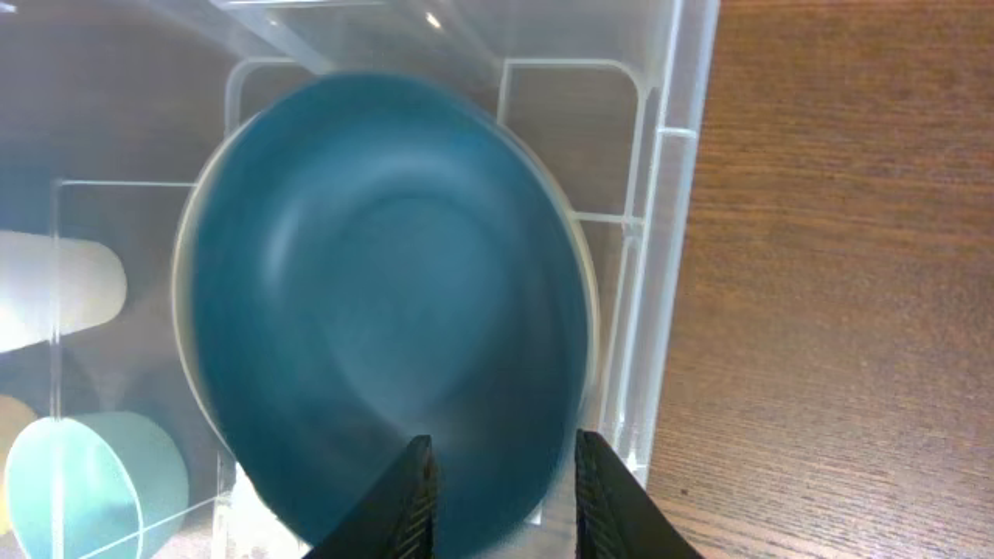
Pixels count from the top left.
Prompt: To keep a napkin apart from the green cup located at (98, 483), which side of the photo, left or right, should it be placed on?
Response: Right

Prompt: If I widen the canvas only on the side opposite where the green cup located at (98, 483) lies relative to the gripper, do I extend the right or left edge?
Response: Right

